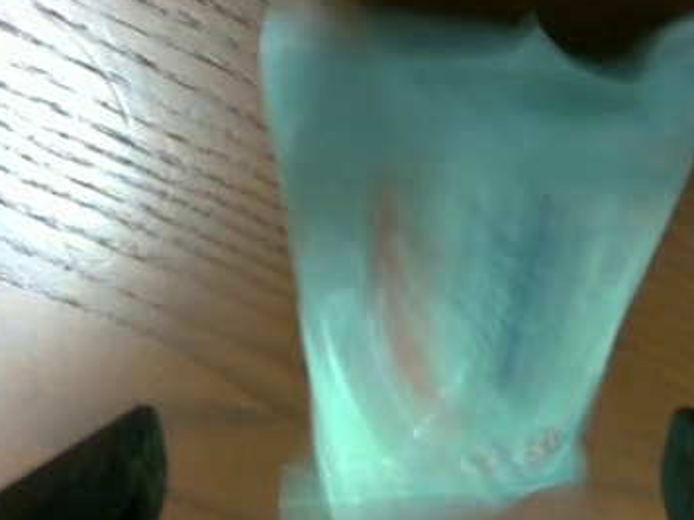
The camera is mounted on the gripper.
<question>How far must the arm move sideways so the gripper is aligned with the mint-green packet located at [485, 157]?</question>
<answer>Maybe 1.6 centimeters to the right.</answer>
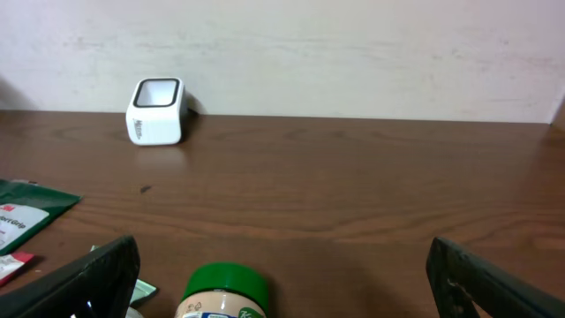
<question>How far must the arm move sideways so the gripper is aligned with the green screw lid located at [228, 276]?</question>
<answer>Maybe 3.7 centimeters to the left.</answer>
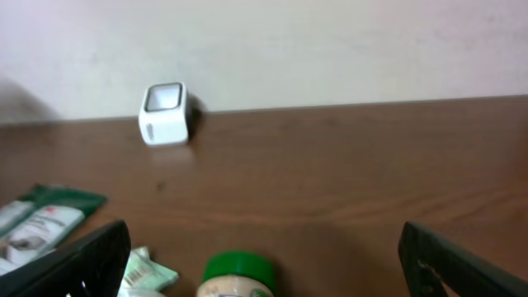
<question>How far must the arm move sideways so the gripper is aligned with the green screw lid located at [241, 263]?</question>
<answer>Maybe 1.7 centimeters to the left.</answer>
